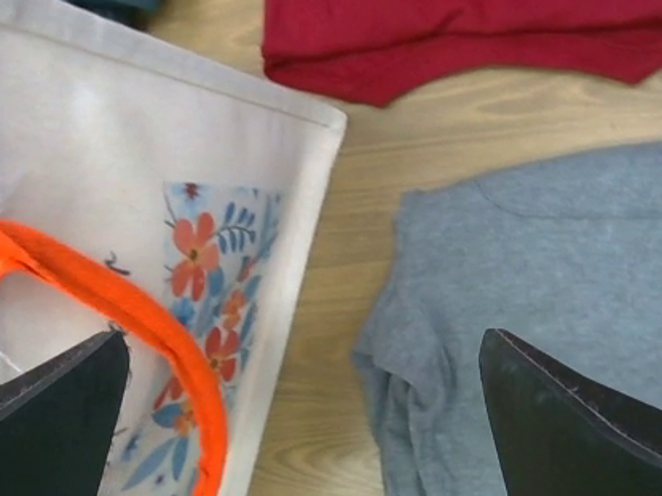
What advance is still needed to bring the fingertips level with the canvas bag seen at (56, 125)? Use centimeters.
The canvas bag seen at (56, 125) is 9.0 cm ahead.
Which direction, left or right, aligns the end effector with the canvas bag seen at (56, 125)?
I'm going with left.
